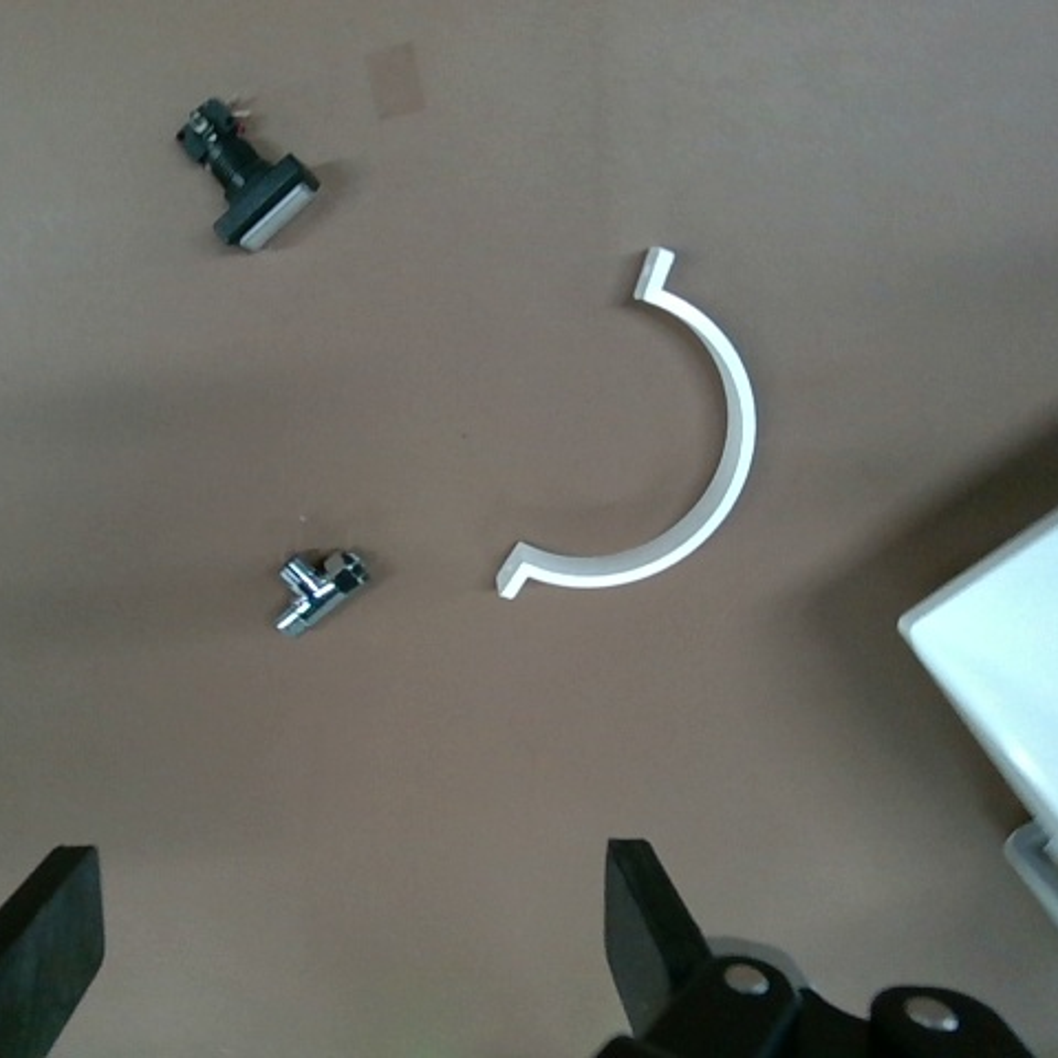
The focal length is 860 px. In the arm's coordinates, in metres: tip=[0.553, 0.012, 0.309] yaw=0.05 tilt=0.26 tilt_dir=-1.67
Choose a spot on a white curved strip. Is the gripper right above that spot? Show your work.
White curved strip: at (530, 563)
Where the gripper would land: (415, 454)
Offset right in the picture ≈ 0.060 m
Offset up in the picture ≈ -0.056 m
Picture right, in the arm's axes = (cos(yaw), sin(yaw)) = (cos(0.05), sin(0.05)) = (0.999, 0.050)
Picture up, in the arm's axes = (-sin(yaw), cos(yaw)) = (-0.050, 0.999)
Move = offset right × picture right + offset up × picture up = 0.060 × (0.999, 0.050) + (-0.056) × (-0.050, 0.999) = (0.063, -0.053) m
Target = tip + move = (0.553, 0.012) + (0.063, -0.053) = (0.616, -0.041) m
Distance to move = √(0.063² + (-0.053)²) = 0.082 m
Lined up (within 0.02 m)? 0.082 ≥ 0.02, so no
